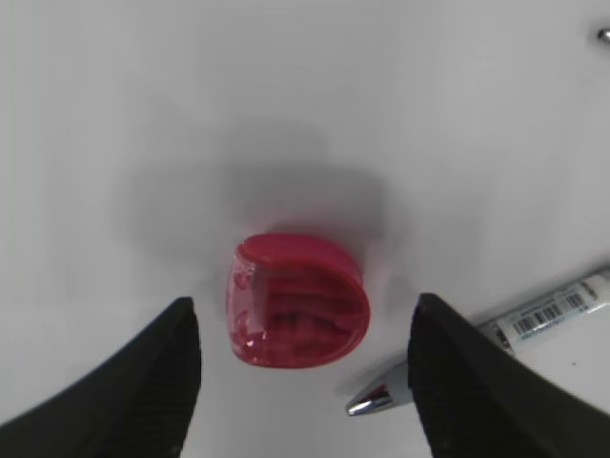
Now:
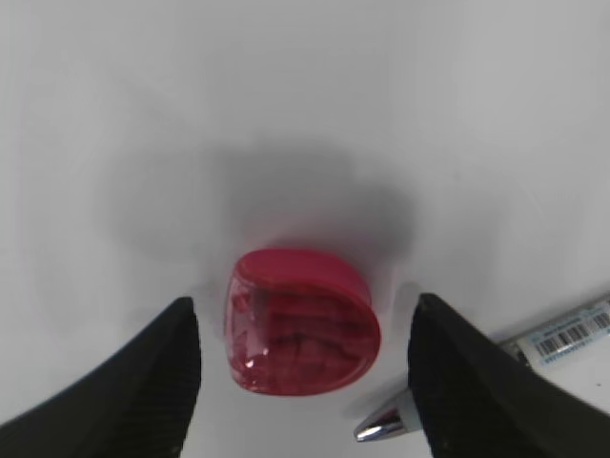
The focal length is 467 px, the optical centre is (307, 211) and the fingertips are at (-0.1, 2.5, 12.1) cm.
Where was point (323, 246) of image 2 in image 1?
[318, 232]
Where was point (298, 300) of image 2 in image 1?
[295, 279]
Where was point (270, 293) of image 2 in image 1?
[269, 273]
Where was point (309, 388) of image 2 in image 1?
[304, 361]
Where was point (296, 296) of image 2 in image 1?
[293, 275]
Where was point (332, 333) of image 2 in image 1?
[325, 310]
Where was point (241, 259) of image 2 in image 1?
[242, 242]
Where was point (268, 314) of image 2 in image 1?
[267, 293]
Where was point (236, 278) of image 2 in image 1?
[238, 258]
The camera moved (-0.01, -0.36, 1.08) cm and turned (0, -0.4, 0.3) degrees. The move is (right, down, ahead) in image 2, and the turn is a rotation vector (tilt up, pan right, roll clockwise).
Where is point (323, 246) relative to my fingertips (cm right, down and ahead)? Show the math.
In image 1: (318, 232)
Lens distortion: small
Without the rotation = (318, 232) rotated by (0, 0.4, -0.3) degrees = (321, 232)
Shift in y = 232 - 246 = -14 px
Pixels from centre = 232 - 211 = 21 px
Depth = (focal length * move down - pixels from centre * move ahead) / shift = (467 * (-0.36) - 21 * 1.08) / (-14) = (-168.12 - 22.68) / (-14) = -190.8 / (-14) = 13.6 cm
Right of the camera = (x - centre x) * depth / focal length = (323 - 307) * 13.6 / 467 = 0.5 cm
Down from the camera = (y - centre y) * depth / focal length = (246 - 211) * 13.6 / 467 = 1.0 cm
From the fingertips = (right, down, depth) - fingertips = (0.5, 1.0, 13.6) - (-0.1, 2.5, 12.1) = (0.6, -1.5, 1.5) cm
Between the fingers? no
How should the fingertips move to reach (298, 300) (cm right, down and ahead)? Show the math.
In image 1: (295, 279)
Lens distortion: small
Without the rotation = (295, 279) rotated by (0, 0.4, -0.3) degrees = (299, 279)
Shift in y = 279 - 300 = -21 px
Pixels from centre = 279 - 211 = 68 px
Depth = (focal length * move down - pixels from centre * move ahead) / shift = (467 * (-0.36) - 68 * 1.08) / (-21) = (-168.12 - 73.44) / (-21) = -241.56 / (-21) = 11.5 cm
Right of the camera = (x - centre x) * depth / focal length = (298 - 307) * 11.5 / 467 = -0.2 cm
Down from the camera = (y - centre y) * depth / focal length = (300 - 211) * 11.5 / 467 = 2.2 cm
From the fingertips = (right, down, depth) - fingertips = (-0.2, 2.2, 11.5) - (-0.1, 2.5, 12.1) = (-0.1, -0.3, -0.6) cm
Between the fingers? yes
